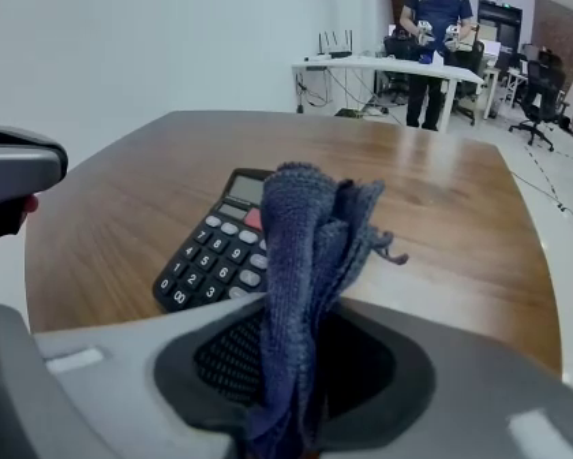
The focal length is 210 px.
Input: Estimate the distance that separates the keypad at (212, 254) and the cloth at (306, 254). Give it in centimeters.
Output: I'd say 11.9 cm.
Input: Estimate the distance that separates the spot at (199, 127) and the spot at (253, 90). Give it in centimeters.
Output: I'd say 76.0 cm.
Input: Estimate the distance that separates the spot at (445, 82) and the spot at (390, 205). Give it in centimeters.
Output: I'd say 145.9 cm.
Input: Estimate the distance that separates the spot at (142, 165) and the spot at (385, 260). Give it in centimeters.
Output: I'd say 45.3 cm.
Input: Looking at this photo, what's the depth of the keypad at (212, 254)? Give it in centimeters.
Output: 16.7 cm, roughly.
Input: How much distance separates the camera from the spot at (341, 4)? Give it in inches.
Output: 49.0 in.
